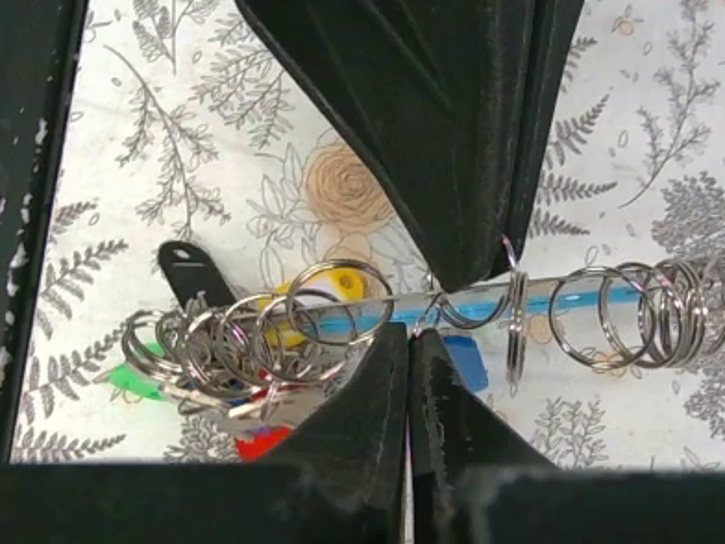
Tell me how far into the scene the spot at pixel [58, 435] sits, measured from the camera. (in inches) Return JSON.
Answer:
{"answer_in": 10.4}
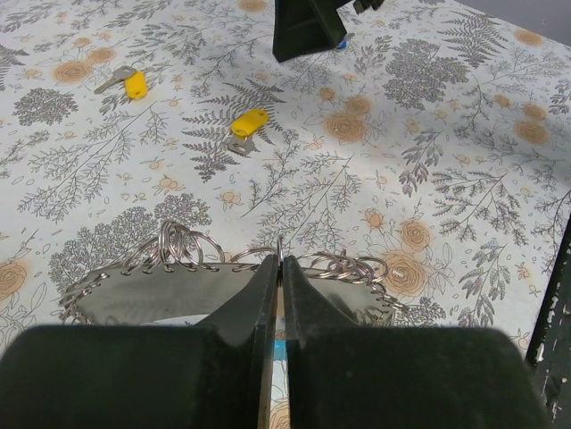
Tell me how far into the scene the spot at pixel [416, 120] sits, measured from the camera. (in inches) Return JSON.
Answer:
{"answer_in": 15.4}
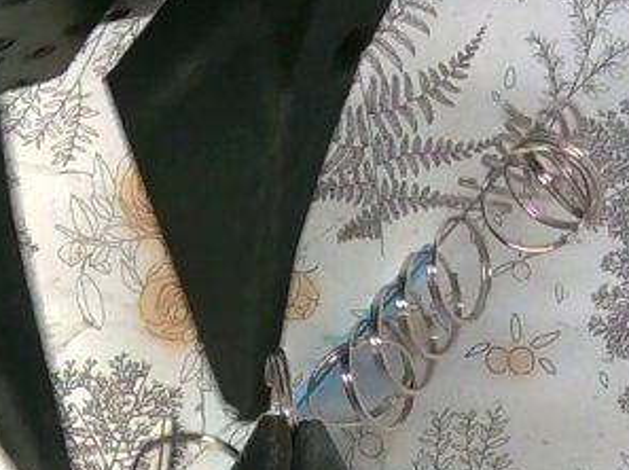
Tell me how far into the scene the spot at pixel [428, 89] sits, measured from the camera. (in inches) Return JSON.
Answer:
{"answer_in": 12.1}
